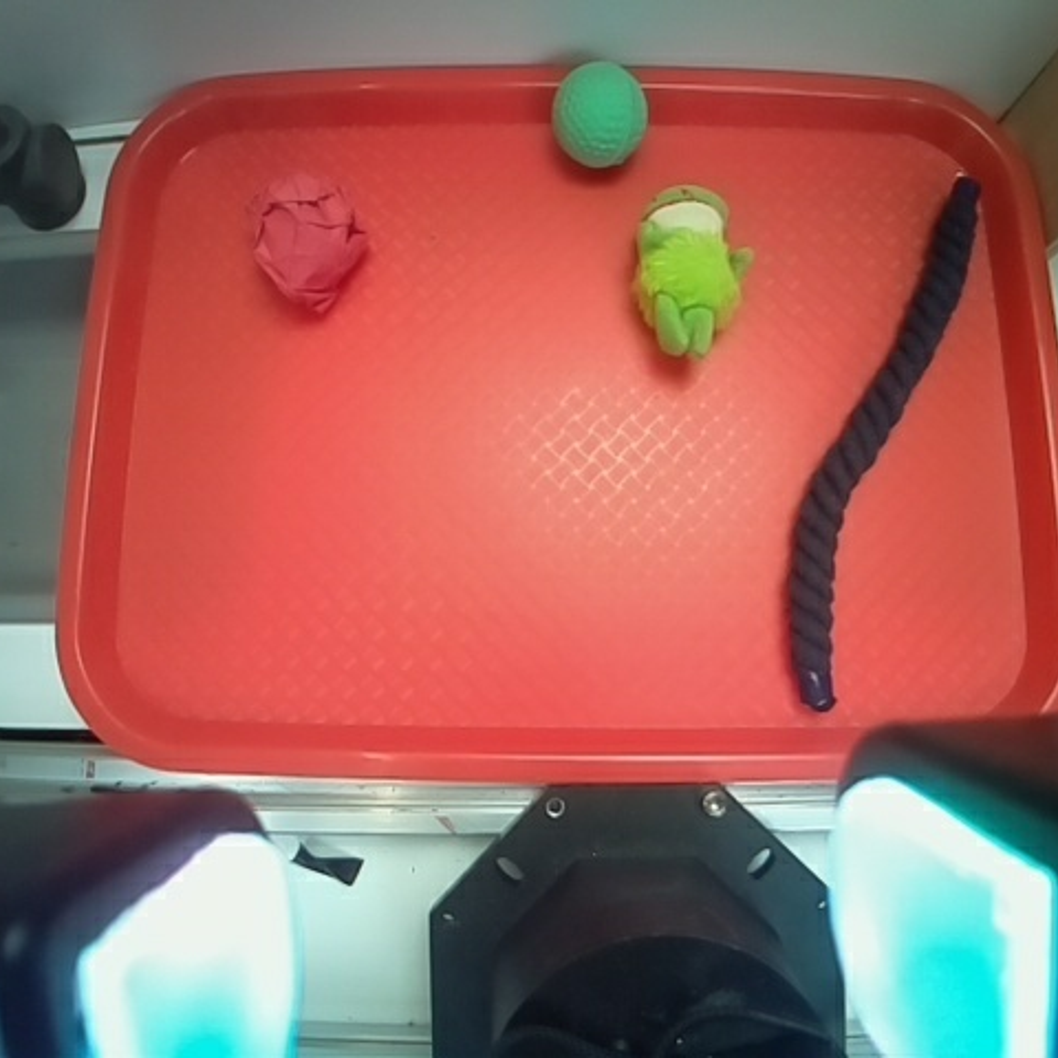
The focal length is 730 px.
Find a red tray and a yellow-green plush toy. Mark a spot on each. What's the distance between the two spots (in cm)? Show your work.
Red tray: pixel (455, 571), depth ≈ 27.2 cm
Yellow-green plush toy: pixel (688, 270), depth ≈ 25.6 cm
Offset in the image plane ≈ 13.7 cm
Depth offset = 27.2 − 25.6 = 1.6 cm
Distance = √(offset in the image plane² + depth offset²) = √(13.7² + 1.6²) = 13.8 cm
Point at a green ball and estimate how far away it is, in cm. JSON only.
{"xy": [600, 113], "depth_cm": 26.3}
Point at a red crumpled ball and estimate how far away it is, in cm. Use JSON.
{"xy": [307, 236], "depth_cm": 26.0}
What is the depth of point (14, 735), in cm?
27.4
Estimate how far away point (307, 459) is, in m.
0.275
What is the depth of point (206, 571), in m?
0.270
